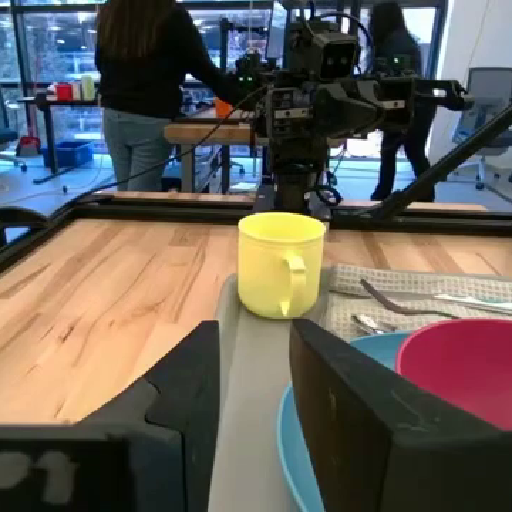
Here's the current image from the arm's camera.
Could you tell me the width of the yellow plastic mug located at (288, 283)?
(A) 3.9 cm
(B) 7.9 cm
(B)
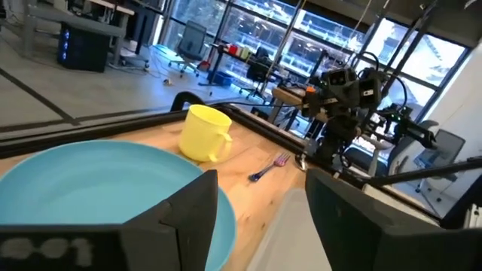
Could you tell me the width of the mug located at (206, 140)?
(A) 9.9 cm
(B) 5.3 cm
(A)
